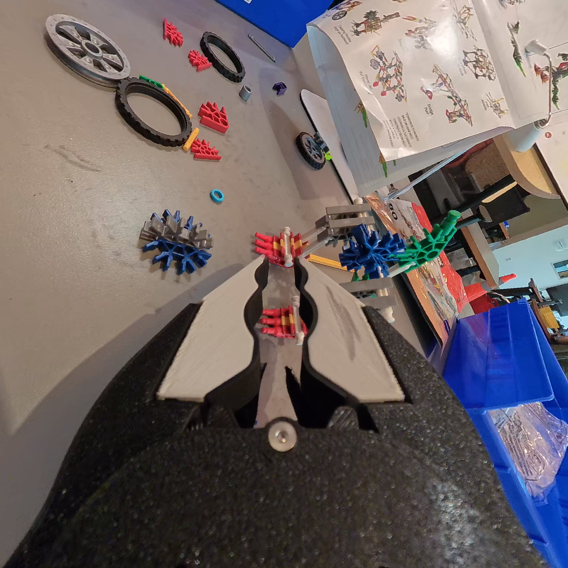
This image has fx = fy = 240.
point-to-point distance the grey table at (77,199)–the spot at pixel (310,109) (centimeters)	32.4
the spot at pixel (310,109) depth estimate (centimeters)	32.9
sensor-to-grey table at (77,199) distance (centimeters)	11.5
the spot at pixel (556,31) depth from viewpoint (centimeters)	23.9
measured distance the spot at pixel (438,34) to the spot at pixel (556,31) (centimeters)	14.9
the spot at pixel (32,500) depth from viewpoint (centimeters)	7.8
